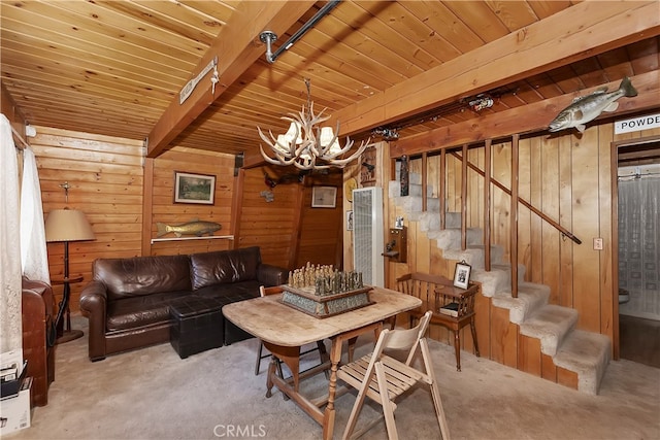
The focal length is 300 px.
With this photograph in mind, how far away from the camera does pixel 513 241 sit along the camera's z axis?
2.93 metres

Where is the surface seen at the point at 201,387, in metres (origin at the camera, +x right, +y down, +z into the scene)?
(-1.03, 1.35, 2.43)

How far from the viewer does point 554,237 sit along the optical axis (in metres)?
3.33

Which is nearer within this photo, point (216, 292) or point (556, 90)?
point (556, 90)

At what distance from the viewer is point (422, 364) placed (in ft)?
9.16

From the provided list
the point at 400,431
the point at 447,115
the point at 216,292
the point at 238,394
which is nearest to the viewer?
the point at 400,431

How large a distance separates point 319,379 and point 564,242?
293cm

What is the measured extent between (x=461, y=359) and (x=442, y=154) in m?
2.16

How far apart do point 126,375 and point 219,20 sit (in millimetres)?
2851

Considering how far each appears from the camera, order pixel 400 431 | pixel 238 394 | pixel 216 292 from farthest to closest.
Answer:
1. pixel 216 292
2. pixel 238 394
3. pixel 400 431

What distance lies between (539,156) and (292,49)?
10.0 ft

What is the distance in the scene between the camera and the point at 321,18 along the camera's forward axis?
48.2 inches

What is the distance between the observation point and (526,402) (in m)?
2.26

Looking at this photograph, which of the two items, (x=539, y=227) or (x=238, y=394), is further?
(x=539, y=227)

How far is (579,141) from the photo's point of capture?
10.3ft

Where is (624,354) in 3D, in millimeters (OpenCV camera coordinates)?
(2971, 1363, 3057)

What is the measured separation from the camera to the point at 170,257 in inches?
159

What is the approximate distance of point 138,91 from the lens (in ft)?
8.09

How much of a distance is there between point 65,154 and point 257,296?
2819mm

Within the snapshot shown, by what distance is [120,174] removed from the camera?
3932 millimetres

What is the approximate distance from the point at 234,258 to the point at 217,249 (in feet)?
2.43

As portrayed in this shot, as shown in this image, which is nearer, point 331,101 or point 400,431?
point 400,431

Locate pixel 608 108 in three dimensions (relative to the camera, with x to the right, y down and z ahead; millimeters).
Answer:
(2124, -848, 2307)
